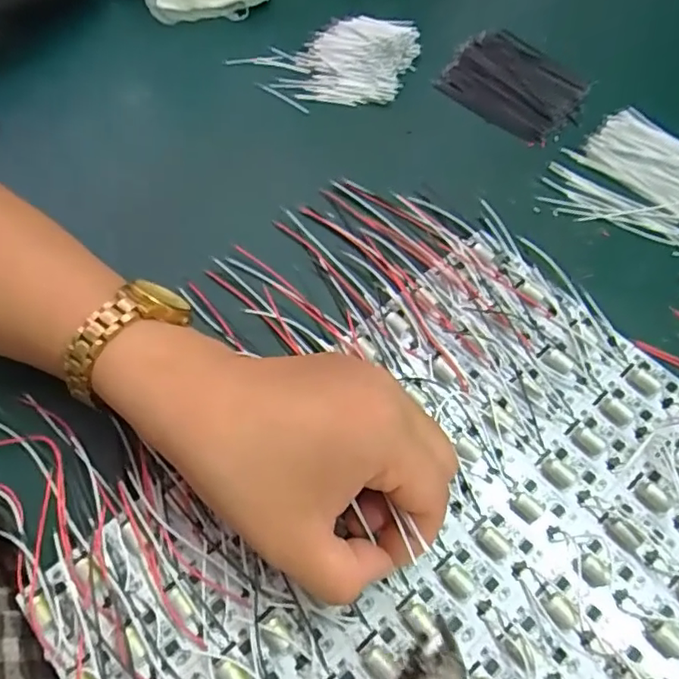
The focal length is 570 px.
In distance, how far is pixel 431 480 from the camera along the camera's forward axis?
0.208 meters

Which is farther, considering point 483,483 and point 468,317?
point 468,317

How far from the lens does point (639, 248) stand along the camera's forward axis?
323 millimetres

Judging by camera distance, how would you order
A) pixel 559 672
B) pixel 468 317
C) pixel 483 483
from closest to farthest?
pixel 559 672 < pixel 483 483 < pixel 468 317

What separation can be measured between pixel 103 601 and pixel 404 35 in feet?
1.271

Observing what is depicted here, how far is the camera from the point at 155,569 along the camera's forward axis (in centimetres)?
23.9

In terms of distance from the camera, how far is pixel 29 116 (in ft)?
1.292

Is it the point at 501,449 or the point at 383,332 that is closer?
the point at 501,449

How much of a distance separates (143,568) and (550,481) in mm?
180

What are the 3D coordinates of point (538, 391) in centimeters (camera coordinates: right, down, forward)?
(9.5, 2.5, 27.3)

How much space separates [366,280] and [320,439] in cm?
14.0

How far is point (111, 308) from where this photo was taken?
0.725 ft

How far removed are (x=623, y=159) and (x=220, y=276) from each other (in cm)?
24.6

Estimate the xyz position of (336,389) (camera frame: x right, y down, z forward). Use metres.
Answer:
(-0.001, 0.018, 0.204)

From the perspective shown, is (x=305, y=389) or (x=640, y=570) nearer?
(x=305, y=389)

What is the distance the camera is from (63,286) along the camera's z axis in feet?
0.767

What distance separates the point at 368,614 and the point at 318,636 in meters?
0.021

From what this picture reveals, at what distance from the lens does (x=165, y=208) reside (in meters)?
0.406

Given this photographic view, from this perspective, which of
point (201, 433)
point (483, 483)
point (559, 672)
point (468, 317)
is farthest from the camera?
point (468, 317)

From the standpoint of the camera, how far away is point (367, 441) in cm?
19.0

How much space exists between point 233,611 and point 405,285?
17.8 cm

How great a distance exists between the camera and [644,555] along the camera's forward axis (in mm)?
241

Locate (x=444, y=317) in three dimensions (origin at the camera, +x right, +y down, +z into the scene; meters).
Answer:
(0.054, -0.011, 0.297)
